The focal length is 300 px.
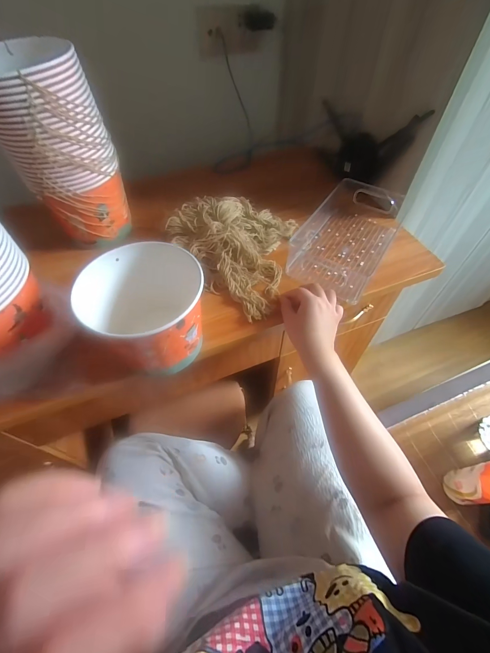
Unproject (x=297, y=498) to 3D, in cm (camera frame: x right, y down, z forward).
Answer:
(8.8, 28.8, 50.2)

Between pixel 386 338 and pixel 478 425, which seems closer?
pixel 478 425

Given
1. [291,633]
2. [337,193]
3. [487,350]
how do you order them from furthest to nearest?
1. [487,350]
2. [337,193]
3. [291,633]

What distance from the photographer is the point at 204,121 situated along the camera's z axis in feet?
2.389

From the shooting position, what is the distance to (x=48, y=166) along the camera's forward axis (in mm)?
460

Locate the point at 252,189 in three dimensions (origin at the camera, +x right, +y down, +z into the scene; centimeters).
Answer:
(1.9, -35.5, 77.8)

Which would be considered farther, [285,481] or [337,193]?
[337,193]

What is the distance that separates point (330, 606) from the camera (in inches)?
10.92

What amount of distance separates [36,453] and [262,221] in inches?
26.08

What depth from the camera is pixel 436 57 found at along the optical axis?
1.589 feet

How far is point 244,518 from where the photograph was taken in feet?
1.843

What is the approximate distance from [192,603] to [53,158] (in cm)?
69.0

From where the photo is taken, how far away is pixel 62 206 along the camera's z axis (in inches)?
20.41

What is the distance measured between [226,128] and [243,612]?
919 mm

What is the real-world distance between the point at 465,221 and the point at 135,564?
39.41 inches

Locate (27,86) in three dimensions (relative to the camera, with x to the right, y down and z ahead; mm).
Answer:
(-280, -309, 386)

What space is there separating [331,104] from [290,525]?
0.885 meters

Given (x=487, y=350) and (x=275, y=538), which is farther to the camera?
(x=487, y=350)

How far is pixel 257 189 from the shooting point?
0.779 m

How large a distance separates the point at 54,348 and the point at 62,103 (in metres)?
0.347

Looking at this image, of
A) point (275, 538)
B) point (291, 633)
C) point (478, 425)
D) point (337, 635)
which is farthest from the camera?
point (478, 425)

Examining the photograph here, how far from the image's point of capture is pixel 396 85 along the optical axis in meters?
0.557

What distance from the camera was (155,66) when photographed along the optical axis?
644 mm
